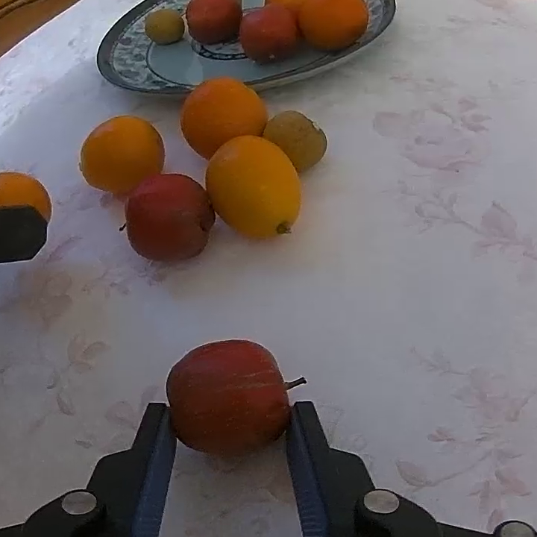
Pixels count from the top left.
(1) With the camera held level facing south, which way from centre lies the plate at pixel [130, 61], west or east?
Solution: east
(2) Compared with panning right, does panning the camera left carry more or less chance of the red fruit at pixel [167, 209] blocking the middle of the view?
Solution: more
